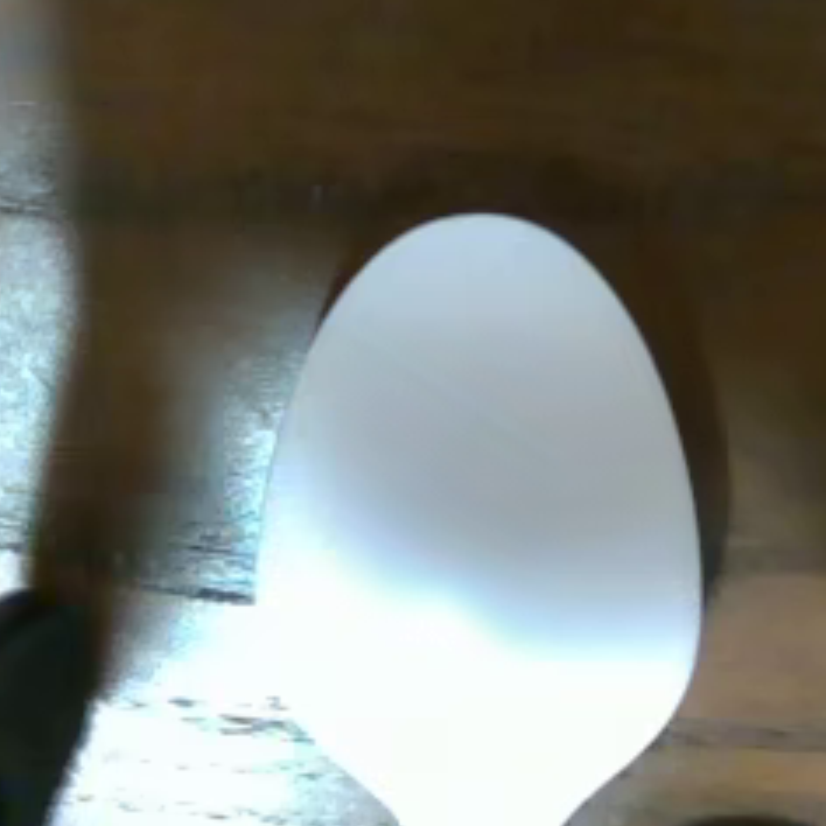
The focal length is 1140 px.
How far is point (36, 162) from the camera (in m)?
0.081
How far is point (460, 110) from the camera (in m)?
0.078
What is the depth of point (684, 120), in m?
0.078
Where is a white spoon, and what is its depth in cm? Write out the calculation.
Location: (477, 568)
Edge pixels: (260, 563), (698, 563)
Apparent span = 698 - 260 = 438 px
True span ≈ 3.4 cm
Distance from the camera = focal length × true span / apparent span = 1140 × 3.4 / 438 = 8.8 cm
